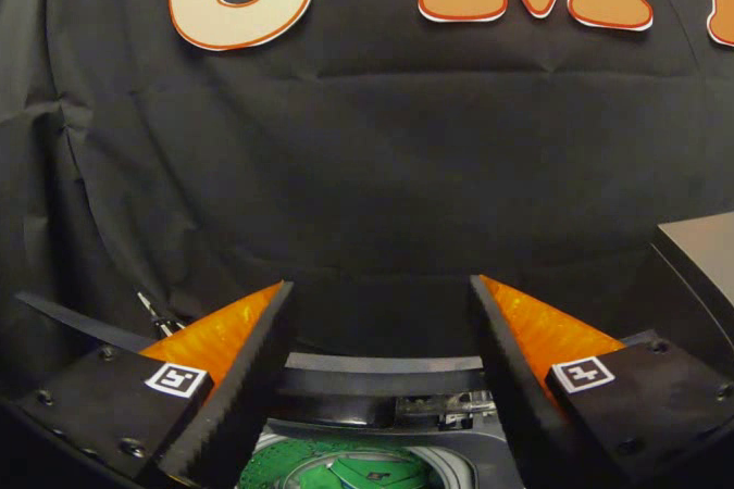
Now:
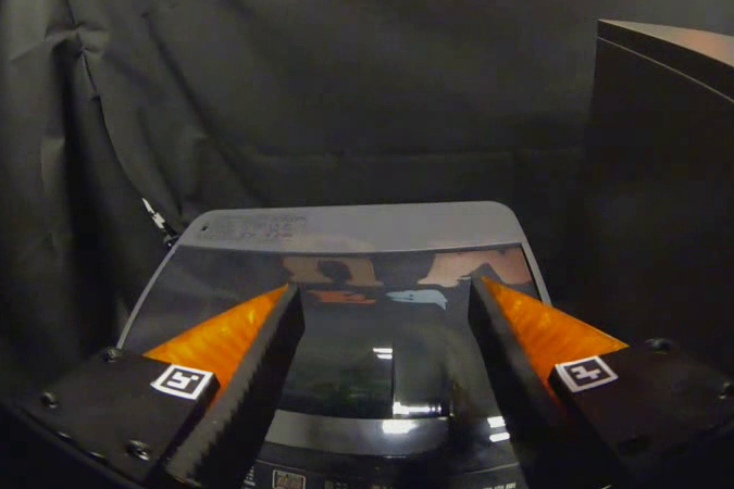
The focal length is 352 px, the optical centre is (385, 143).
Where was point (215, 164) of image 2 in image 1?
[205, 255]
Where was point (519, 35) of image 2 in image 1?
[541, 157]
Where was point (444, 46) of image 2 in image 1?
[458, 169]
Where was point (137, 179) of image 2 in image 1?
[123, 263]
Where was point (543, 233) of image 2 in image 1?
hidden
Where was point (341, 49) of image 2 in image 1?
[345, 166]
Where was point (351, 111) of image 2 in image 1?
[352, 229]
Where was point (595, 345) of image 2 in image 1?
on the gripper
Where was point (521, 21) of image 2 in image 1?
[545, 142]
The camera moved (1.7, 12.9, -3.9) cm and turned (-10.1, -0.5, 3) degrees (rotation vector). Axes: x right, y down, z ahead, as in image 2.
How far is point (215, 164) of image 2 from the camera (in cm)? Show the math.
Match in image 1: (205, 255)
Lens distortion: too large to triangulate
Depth by eye: about 71.5 cm
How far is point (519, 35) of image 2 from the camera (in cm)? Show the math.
Match in image 1: (541, 157)
Lens distortion: too large to triangulate
Depth by eye: about 51.8 cm
